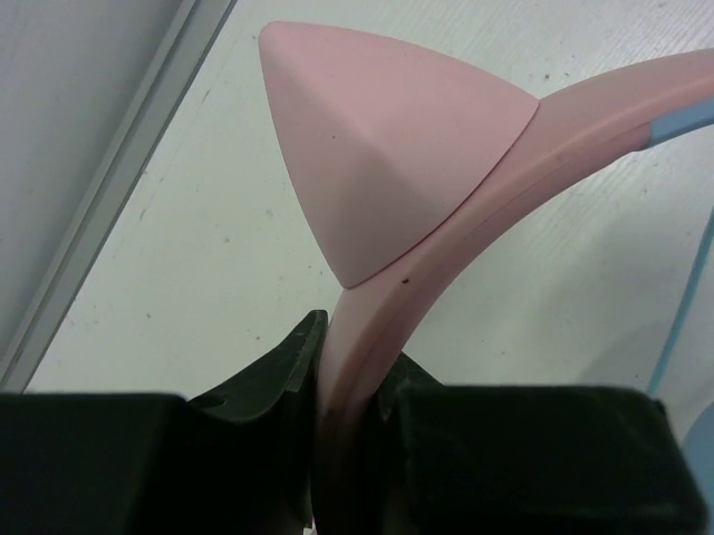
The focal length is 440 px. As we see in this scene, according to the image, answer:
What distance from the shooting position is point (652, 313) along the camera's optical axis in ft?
0.841

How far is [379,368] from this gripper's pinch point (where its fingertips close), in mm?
67

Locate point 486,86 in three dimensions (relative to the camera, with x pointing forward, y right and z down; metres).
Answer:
(0.085, 0.025, -0.037)

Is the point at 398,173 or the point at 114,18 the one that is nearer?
the point at 398,173

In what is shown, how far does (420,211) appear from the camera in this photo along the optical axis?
7.8 centimetres

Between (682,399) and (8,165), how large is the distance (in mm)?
511

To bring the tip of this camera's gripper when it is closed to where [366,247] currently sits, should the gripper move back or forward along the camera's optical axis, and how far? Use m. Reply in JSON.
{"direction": "back", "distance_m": 0.060}

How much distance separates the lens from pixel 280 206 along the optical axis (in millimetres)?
325

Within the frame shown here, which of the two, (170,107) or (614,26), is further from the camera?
(170,107)

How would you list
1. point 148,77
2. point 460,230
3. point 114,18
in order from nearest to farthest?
1. point 460,230
2. point 114,18
3. point 148,77

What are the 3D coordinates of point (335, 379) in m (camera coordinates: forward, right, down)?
(0.085, -0.005, 0.021)

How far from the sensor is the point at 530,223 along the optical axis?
0.272 meters

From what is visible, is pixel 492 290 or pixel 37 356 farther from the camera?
pixel 37 356

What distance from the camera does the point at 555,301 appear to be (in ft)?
0.894

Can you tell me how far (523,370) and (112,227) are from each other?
36.1cm

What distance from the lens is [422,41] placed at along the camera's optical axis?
281mm

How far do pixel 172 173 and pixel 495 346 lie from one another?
28.3 cm

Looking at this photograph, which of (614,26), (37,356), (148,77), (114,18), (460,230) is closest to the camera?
(460,230)

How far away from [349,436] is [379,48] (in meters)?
0.079

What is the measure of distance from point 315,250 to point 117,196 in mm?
201

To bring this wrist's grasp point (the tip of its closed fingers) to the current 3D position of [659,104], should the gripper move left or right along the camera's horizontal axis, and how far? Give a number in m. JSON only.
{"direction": "right", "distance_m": 0.052}

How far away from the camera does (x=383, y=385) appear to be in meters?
0.084

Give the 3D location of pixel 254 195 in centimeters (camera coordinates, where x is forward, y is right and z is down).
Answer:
(33.1, -8.0, -5.9)

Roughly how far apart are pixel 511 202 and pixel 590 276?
0.739 feet

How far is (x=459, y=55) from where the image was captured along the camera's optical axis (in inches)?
10.81

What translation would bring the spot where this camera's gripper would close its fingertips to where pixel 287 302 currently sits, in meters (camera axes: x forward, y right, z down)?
(0.183, -0.049, 0.006)

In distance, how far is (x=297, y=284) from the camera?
0.328 m
